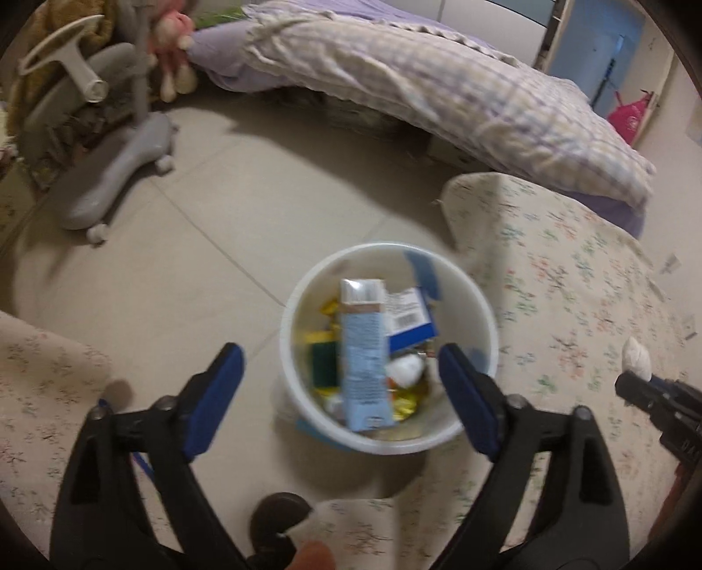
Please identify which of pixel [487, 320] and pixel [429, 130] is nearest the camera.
pixel [487, 320]

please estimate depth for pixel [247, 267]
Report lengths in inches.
22.2 inches

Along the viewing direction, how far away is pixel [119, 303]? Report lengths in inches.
18.9 inches

